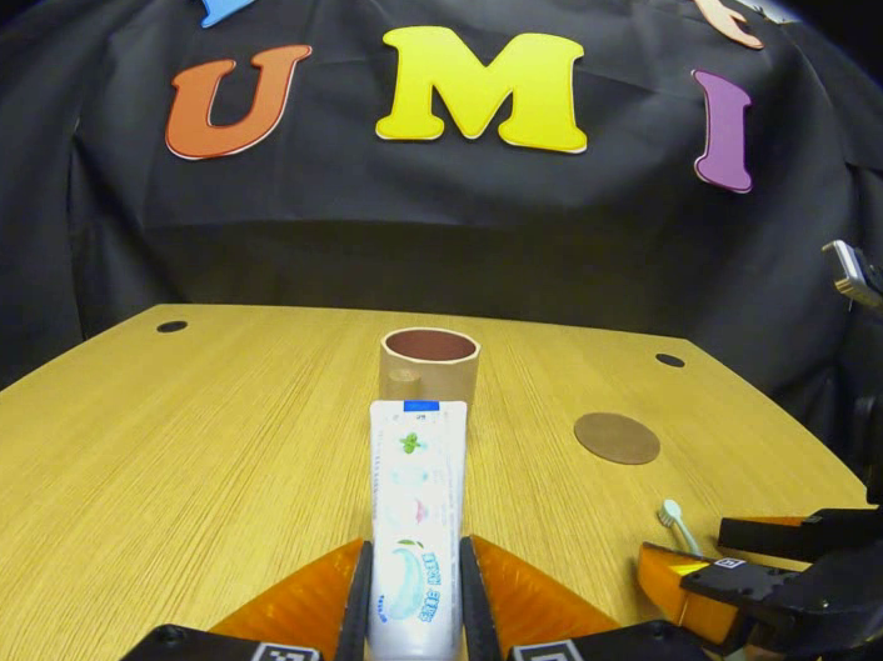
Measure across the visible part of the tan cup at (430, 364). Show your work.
True size ≈ 6.8 cm
Edges: (381, 362), (478, 366)
Size in pixels = sqrt((478 - 381)^2 + (366 - 362)^2) = 97 px
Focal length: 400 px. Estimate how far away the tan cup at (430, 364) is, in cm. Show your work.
Distance from the camera = focal length * true size / size in pixels = 400 * 6.8 / 97 = 28.0 cm
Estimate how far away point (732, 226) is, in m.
0.523
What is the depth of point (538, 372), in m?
0.477
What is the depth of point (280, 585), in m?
0.108
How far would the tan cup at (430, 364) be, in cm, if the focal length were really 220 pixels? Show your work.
Distance from the camera = focal length * true size / size in pixels = 220 * 6.8 / 97 = 15.4 cm
